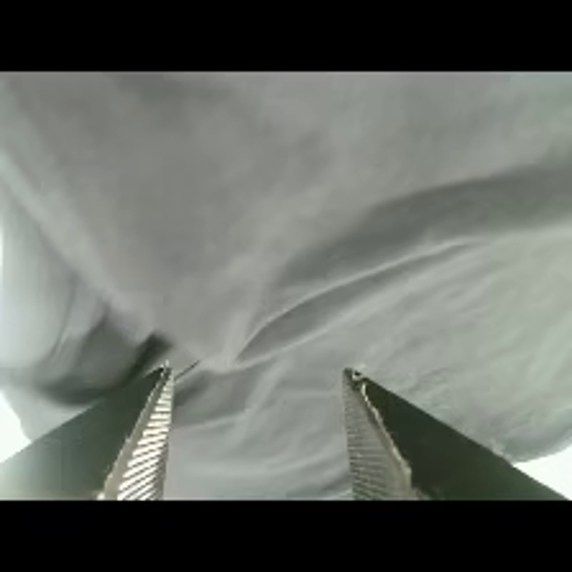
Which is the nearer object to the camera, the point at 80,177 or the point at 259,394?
the point at 80,177

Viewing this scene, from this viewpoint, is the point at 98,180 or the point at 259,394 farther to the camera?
the point at 259,394

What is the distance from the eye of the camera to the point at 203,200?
7.47 inches

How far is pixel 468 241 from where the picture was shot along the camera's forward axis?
25.2 cm

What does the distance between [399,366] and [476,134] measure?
0.12 m

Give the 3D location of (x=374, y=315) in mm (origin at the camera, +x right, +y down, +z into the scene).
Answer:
(46, 8, 262)

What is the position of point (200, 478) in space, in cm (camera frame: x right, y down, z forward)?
(-3.2, 8.9, 29.8)

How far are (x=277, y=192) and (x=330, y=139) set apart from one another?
2.4 cm

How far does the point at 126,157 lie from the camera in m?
0.17

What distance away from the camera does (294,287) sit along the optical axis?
232 mm

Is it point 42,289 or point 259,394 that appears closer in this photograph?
point 42,289

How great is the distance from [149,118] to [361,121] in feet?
0.22

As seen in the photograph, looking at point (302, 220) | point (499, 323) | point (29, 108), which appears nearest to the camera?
point (29, 108)

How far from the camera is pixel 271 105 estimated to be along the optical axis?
176 mm

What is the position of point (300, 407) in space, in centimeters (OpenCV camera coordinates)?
(1.6, 5.2, 28.8)

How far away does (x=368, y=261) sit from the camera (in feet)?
0.78

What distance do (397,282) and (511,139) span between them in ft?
0.23

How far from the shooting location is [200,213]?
19.3cm

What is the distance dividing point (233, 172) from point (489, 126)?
93 mm

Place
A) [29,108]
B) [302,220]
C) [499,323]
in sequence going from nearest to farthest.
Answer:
[29,108] → [302,220] → [499,323]

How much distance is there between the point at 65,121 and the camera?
0.16 m

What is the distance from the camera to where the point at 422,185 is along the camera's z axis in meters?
0.22

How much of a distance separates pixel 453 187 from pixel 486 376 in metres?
0.15
